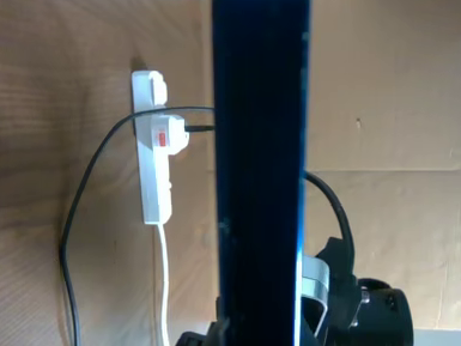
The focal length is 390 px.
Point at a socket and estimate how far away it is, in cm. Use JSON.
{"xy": [153, 165], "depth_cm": 51.8}
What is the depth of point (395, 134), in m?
0.874
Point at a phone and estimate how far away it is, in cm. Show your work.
Position in the image: (261, 155)
Edge pixels: (217, 190), (302, 190)
Span in pixels = 302 - 217 = 85 px
Real span: about 1.2 cm
Distance from the camera = focal length * real span / span in pixels = 390 * 1.2 / 85 = 5.5 cm
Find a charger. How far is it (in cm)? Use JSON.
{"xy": [169, 134], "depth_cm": 49.0}
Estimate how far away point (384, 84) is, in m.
0.851
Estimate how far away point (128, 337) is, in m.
0.483
